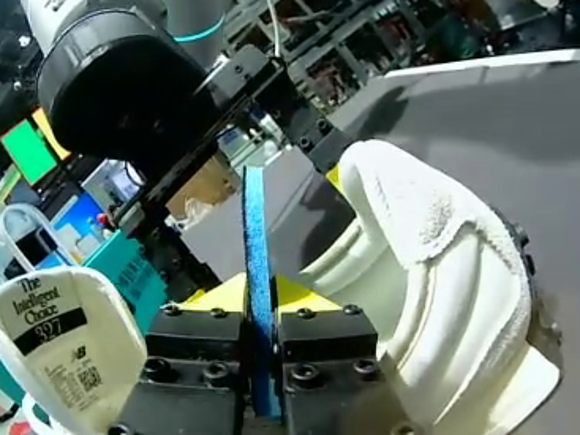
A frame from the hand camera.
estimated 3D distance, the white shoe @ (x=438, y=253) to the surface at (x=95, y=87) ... 13.6 cm.
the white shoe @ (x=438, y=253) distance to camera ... 9.1 cm.
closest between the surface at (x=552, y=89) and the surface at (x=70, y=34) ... The surface at (x=70, y=34).
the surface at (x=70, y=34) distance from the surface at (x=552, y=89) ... 36.9 cm.
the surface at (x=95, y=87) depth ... 10.9 cm.
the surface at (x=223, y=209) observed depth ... 84.3 cm.
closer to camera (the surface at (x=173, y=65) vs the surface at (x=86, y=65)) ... The surface at (x=86, y=65).
